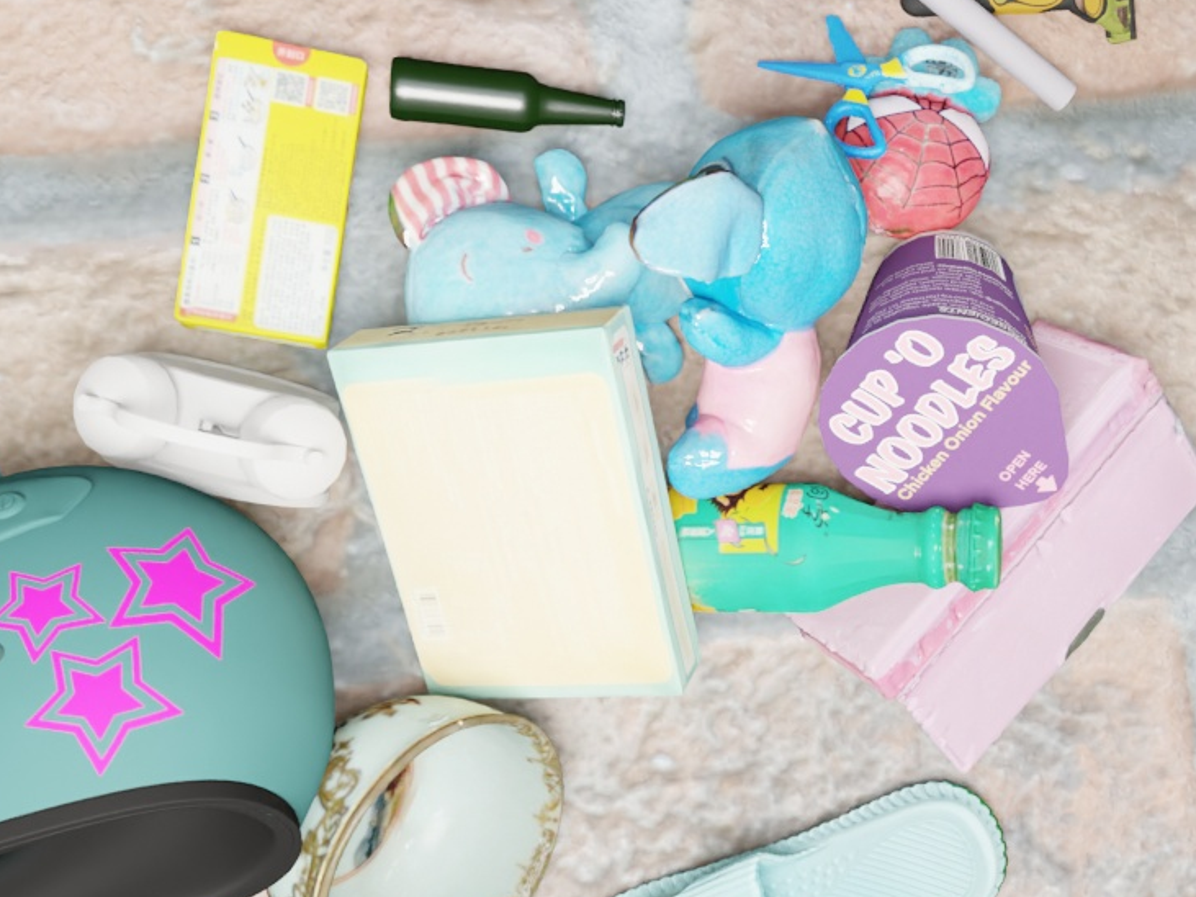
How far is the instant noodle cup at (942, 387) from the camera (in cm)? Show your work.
Edges: (946, 230), (947, 508)
True size parallel to the image plane ≈ 14.8 cm
Size in the image = sqrt((947 - 946)^2 + (508 - 230)^2) = 278 px
Focal length ≈ 1500 px
Distance = focal length * true size / size in the image = 1500 * 14.8 / 278 = 79.9 cm
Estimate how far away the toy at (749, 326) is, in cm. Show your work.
Edges: (727, 135), (775, 472)
True size parallel to the image plane ≈ 16.9 cm
Size in the image = sqrt((775 - 727)^2 + (472 - 135)^2) = 340 px
Distance = focal length * true size / size in the image = 1500 * 16.9 / 340 = 74.6 cm
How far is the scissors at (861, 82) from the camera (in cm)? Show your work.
Edges: (758, 65), (977, 64)
True size parallel to the image plane ≈ 12.0 cm
Size in the image = sqrt((977 - 758)^2 + (65 - 64)^2) = 219 px
Distance = focal length * true size / size in the image = 1500 * 12.0 / 219 = 82.2 cm
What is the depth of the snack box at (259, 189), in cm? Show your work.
Edges: (291, 43), (249, 336)
True size parallel to the image plane ≈ 15.4 cm
Size in the image = sqrt((291 - 249)^2 + (336 - 43)^2) = 296 px
Distance = focal length * true size / size in the image = 1500 * 15.4 / 296 = 78.0 cm
